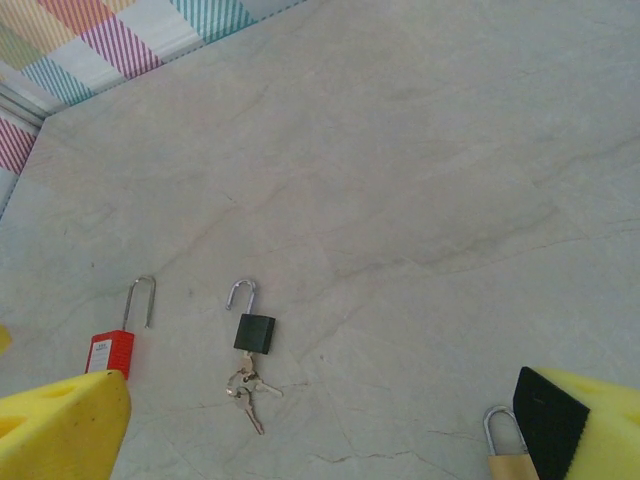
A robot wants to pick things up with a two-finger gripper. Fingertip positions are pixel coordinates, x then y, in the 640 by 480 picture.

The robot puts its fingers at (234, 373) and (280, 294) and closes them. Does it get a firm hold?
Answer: No

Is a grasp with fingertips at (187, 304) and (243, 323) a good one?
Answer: No

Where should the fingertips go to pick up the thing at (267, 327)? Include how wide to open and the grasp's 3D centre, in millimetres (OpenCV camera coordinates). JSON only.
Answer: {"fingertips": [[232, 329], [284, 340]], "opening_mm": 53, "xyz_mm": [-46, 74, 312]}

